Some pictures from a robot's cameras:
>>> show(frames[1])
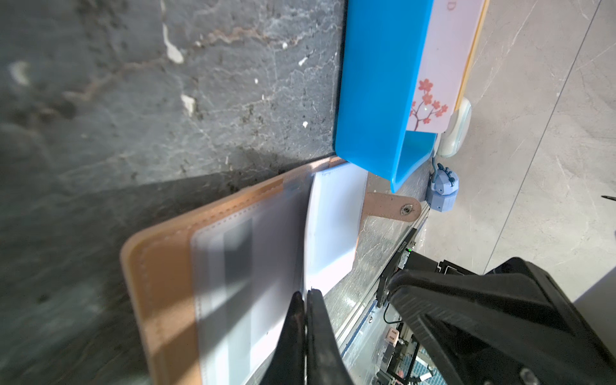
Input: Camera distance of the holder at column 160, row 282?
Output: About 7 centimeters.
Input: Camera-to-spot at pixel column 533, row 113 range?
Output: About 48 centimeters.
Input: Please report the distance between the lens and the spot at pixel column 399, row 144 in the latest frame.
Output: About 10 centimeters.
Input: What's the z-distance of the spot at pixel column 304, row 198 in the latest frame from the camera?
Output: About 12 centimeters.
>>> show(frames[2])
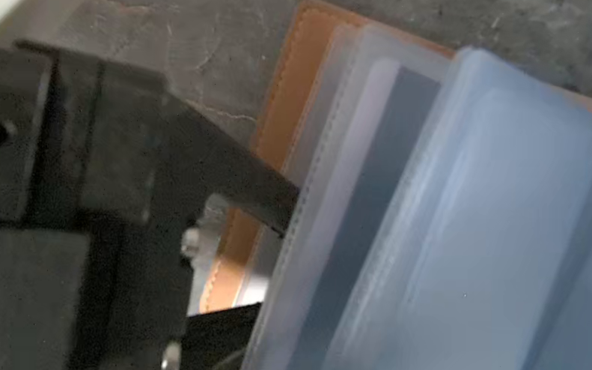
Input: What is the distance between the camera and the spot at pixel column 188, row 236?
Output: About 10 centimeters.
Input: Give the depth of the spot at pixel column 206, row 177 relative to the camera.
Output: About 10 centimeters.
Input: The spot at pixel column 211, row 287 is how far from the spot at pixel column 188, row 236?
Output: About 8 centimeters.
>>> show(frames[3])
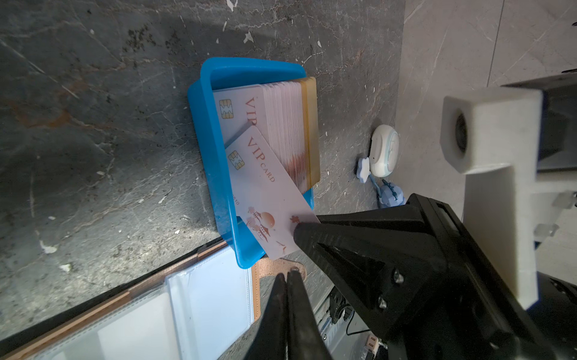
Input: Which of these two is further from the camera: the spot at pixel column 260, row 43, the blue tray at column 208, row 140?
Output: The spot at pixel column 260, row 43.
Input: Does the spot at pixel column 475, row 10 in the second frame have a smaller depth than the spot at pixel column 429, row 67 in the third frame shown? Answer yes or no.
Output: Yes.
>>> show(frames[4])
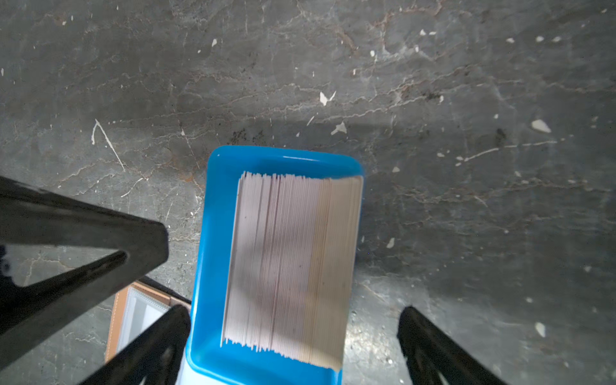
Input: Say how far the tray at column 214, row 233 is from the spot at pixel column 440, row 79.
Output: About 17 centimeters.
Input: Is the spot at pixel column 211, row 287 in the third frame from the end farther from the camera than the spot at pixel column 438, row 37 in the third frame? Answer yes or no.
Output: No.
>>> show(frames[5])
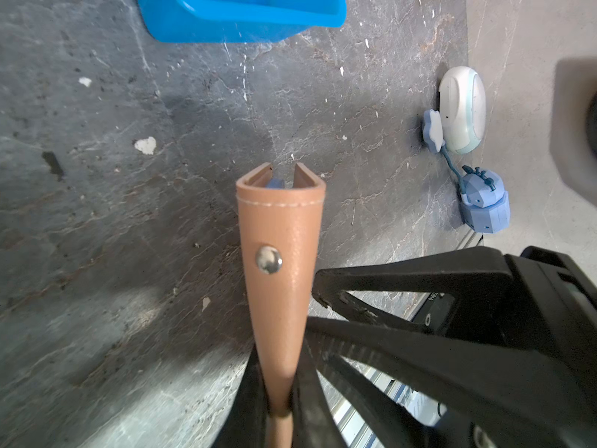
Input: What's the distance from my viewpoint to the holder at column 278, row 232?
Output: About 6 centimeters.
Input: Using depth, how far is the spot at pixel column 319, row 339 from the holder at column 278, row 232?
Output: About 6 centimeters.
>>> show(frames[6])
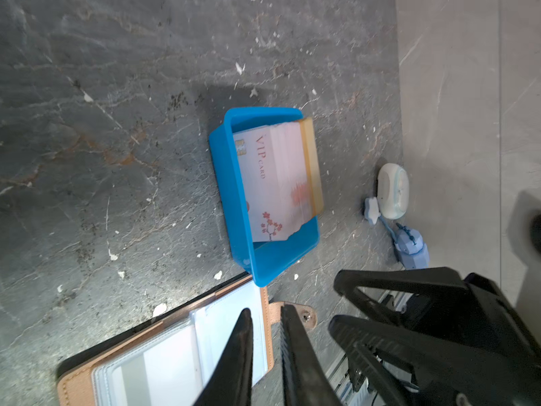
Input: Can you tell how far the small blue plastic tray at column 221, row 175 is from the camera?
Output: About 18 centimeters.
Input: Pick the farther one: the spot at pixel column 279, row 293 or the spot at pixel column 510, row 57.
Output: The spot at pixel column 510, row 57.
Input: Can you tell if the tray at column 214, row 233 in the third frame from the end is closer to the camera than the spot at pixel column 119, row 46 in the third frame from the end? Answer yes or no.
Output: Yes.
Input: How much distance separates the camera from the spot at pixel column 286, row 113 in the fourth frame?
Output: About 17 centimeters.
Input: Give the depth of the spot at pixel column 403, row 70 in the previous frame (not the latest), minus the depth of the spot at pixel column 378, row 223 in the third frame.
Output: 16 centimeters.
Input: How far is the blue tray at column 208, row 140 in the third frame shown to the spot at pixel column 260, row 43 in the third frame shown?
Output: About 11 centimeters.
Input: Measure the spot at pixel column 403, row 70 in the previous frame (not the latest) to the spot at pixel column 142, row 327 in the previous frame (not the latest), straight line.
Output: About 31 centimeters.
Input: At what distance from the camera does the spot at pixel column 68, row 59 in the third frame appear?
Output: About 10 centimeters.
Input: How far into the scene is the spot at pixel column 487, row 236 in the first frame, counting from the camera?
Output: About 58 centimeters.
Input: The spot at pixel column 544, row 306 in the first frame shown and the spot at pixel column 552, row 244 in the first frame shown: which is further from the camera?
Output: The spot at pixel column 552, row 244 in the first frame shown.
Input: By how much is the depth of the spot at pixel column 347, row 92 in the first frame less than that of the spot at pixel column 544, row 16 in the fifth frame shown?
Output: 31 centimeters.
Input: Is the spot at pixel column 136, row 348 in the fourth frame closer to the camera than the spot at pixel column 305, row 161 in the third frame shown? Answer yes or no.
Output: Yes.
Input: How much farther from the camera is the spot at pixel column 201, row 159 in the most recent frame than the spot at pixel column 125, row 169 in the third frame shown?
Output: 7 centimeters.
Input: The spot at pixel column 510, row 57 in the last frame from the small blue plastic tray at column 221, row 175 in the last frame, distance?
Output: About 65 centimeters.
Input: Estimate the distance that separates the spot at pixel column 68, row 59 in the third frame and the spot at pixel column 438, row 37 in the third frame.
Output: About 67 centimeters.
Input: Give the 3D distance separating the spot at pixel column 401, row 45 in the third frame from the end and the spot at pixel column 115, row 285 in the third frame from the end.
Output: About 20 centimeters.
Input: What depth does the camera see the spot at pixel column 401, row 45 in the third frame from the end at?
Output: About 14 centimeters.
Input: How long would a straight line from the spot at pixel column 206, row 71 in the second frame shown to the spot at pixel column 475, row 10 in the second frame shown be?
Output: About 9 centimeters.
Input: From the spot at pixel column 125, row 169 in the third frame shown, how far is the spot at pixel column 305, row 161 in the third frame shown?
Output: About 12 centimeters.
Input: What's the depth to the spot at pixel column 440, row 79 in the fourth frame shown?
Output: About 14 centimeters.
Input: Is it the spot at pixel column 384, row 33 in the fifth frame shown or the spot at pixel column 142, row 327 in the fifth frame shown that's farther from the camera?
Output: The spot at pixel column 384, row 33 in the fifth frame shown.
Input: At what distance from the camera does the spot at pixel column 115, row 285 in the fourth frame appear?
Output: About 9 centimeters.
